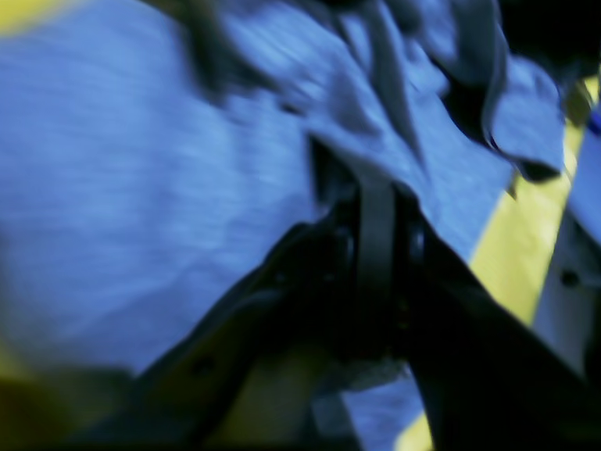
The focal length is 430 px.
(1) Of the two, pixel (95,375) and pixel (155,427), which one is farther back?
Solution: pixel (95,375)
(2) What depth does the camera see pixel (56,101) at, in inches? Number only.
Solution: 4.9
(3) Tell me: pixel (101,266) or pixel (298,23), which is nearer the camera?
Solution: pixel (101,266)
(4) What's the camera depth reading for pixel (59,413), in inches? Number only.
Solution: 4.5
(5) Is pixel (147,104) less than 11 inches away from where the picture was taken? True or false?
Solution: true
